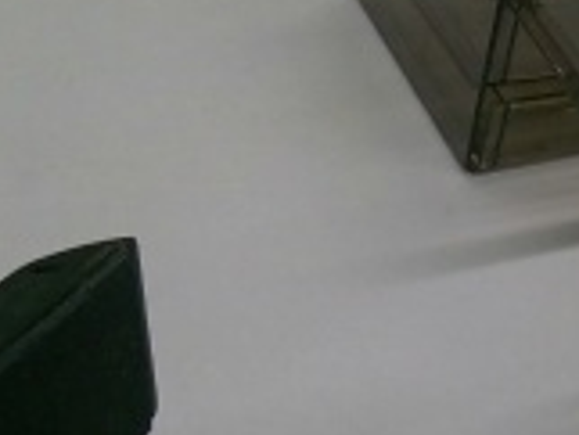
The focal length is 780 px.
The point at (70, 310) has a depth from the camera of 8.1 cm.
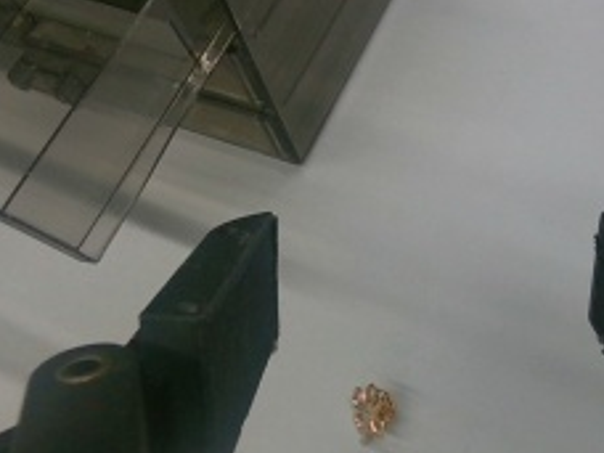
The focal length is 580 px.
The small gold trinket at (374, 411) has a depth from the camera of 18.3 cm.
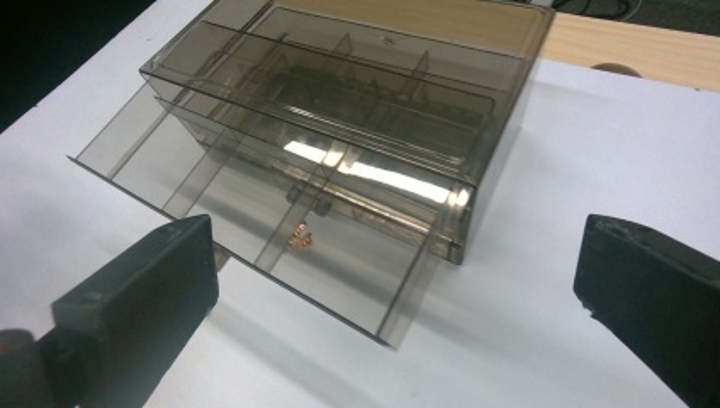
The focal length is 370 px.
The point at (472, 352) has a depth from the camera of 22.4 cm.
